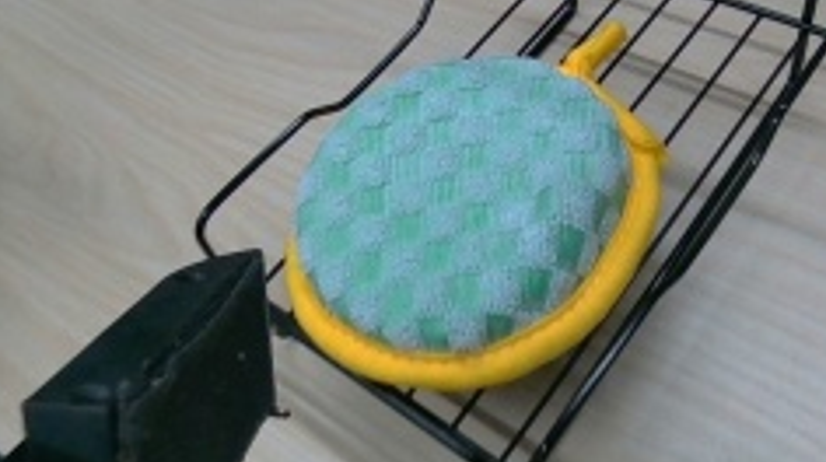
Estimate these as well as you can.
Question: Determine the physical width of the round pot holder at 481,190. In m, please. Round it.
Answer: 0.12

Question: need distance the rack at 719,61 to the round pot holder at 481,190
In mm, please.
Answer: 148

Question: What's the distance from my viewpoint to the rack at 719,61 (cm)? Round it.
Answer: 32

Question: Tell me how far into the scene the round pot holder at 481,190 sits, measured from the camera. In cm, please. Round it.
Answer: 22

